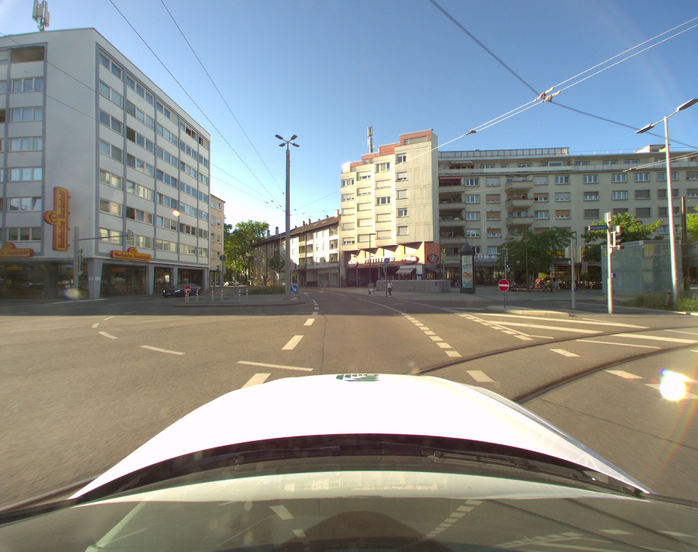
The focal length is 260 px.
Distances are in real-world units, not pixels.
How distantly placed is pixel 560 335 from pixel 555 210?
44.5 metres

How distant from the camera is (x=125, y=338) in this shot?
6970mm

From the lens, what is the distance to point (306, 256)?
199 feet

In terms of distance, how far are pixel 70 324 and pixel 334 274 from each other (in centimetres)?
4333

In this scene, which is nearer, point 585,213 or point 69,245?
point 69,245

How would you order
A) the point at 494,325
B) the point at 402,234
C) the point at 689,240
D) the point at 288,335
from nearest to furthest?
the point at 288,335
the point at 494,325
the point at 689,240
the point at 402,234

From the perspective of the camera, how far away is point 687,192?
1591 inches

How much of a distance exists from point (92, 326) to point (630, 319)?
20.1 metres

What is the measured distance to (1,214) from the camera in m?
24.8

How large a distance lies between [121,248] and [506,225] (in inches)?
1999

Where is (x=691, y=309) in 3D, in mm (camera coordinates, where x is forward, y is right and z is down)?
(10942, 14164, 1427)

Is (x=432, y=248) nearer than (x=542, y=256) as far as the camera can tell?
No

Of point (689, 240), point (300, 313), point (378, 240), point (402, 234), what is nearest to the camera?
point (300, 313)

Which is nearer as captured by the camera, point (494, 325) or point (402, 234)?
point (494, 325)

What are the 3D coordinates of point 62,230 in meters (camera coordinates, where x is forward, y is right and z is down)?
(23.58, -26.29, -3.90)

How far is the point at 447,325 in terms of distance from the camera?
9060 mm

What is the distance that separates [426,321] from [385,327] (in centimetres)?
213

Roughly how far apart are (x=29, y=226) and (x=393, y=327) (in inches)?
1416

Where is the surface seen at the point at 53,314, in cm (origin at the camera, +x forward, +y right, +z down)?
(1425, -1641, 214)

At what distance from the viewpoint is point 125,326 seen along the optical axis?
9280mm

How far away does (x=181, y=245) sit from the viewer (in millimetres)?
35673

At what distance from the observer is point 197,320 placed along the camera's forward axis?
10897 mm

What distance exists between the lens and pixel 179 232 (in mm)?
35317
